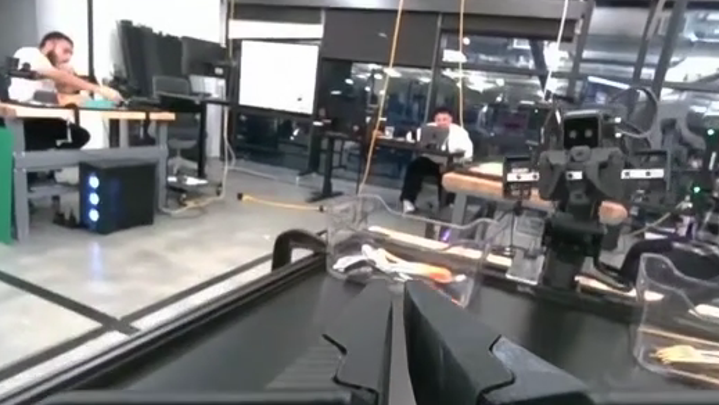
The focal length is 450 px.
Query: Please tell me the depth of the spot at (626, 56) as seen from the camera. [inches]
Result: 149.7
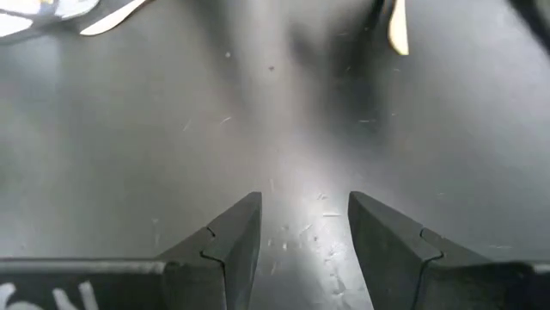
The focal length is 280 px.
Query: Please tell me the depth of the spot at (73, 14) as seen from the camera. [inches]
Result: 11.4
